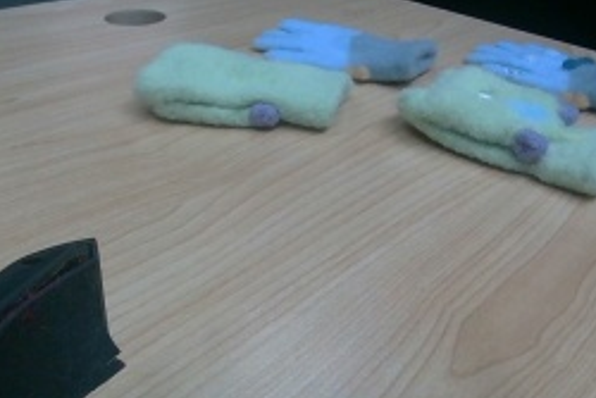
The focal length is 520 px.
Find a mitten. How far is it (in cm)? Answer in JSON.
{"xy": [210, 84], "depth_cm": 27.6}
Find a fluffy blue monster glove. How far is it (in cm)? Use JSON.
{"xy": [332, 46], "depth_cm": 36.6}
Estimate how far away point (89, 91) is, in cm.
31.1
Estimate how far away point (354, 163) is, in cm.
25.8
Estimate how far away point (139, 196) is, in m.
0.23
